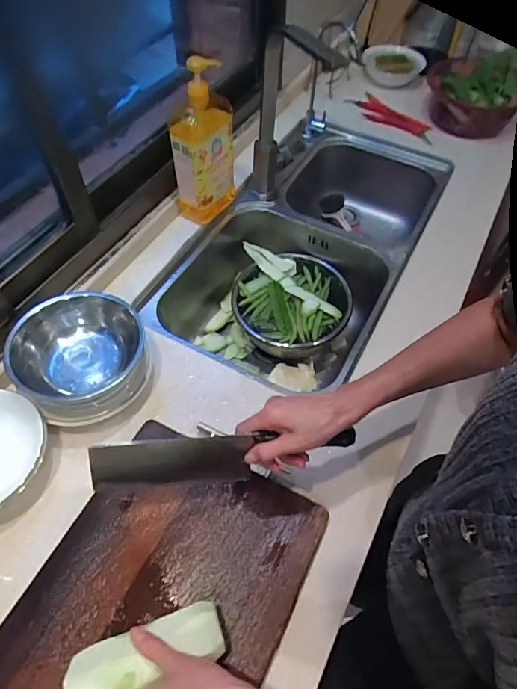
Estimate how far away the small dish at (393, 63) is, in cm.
128.1
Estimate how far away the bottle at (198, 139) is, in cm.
83.3
